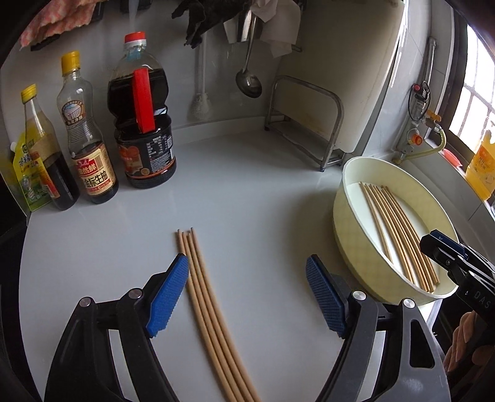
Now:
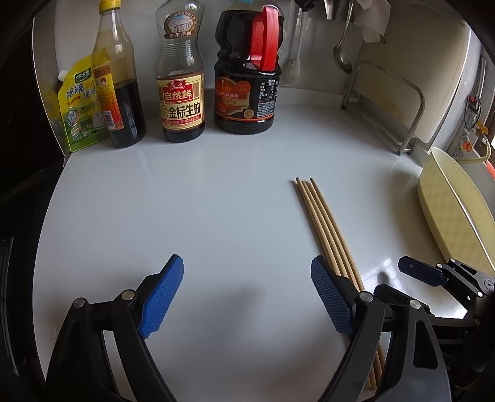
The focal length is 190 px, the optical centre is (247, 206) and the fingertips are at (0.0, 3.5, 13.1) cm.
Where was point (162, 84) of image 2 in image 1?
[74, 163]
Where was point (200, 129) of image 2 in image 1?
[114, 189]
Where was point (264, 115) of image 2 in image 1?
[160, 169]
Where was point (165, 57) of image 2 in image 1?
[71, 139]
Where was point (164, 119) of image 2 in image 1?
[85, 187]
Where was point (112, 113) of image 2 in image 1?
[49, 186]
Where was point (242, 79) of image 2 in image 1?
[130, 145]
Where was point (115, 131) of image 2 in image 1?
[55, 198]
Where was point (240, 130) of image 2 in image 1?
[144, 185]
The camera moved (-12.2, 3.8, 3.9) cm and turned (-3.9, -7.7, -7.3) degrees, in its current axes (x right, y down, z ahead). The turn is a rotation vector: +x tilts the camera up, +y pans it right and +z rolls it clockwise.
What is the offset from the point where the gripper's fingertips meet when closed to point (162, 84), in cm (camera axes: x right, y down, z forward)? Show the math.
Same point in image 1: (74, 163)
Lens distortion: large, but it mostly cancels out here
Without the rotation = (74, 163) rotated by (3.9, 7.7, 7.3) degrees = (120, 136)
Shift in y = 136 − 84 = 52 px
Pixels from centre = 136 − 206 = -70 px
Depth = (focal length × move down − pixels from centre × move ahead) / shift = (190 × 3.8 − (-70) × 3.9) / 52 = (722 − (-273)) / 52 = 995 / 52 = 19.1 cm
Right of the camera ≈ -11.0 cm
Down from the camera ≈ -15.9 cm
Offset = (right, down, depth) − fingertips = (-11.0, -15.9, 19.1) − (0.0, 3.5, 13.1) = (-11.0, -19.4, 6.0) cm
Between the fingers? no
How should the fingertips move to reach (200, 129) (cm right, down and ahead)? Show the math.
Same point in image 1: (114, 189)
Lens distortion: too large to triangulate
Depth ≈ 25.9 cm
Right of the camera ≈ -7.0 cm
Down from the camera ≈ -11.5 cm
Offset = (right, down, depth) − fingertips = (-7.0, -11.5, 25.9) − (0.0, 3.5, 13.1) = (-7.0, -15.0, 12.8) cm
Between the fingers? no
